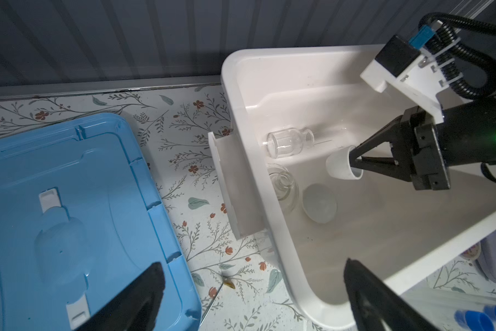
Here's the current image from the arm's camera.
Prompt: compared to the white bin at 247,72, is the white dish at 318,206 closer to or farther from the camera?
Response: Farther.

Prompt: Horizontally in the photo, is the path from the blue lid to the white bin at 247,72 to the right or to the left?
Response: Right.

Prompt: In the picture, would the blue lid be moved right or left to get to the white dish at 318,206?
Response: Right.

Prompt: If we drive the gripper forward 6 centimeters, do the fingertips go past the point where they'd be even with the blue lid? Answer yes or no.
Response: No.

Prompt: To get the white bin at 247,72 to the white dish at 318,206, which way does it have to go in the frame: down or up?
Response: Down.

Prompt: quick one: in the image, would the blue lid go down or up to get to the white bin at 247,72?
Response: Up.

